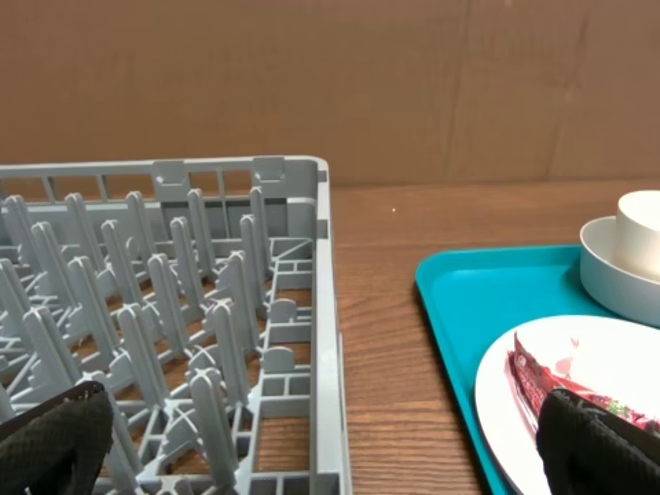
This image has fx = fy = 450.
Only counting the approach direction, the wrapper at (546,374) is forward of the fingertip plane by 147 mm.
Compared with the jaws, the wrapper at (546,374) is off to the right.
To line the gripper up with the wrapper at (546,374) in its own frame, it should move 139 mm to the right and 122 mm down.
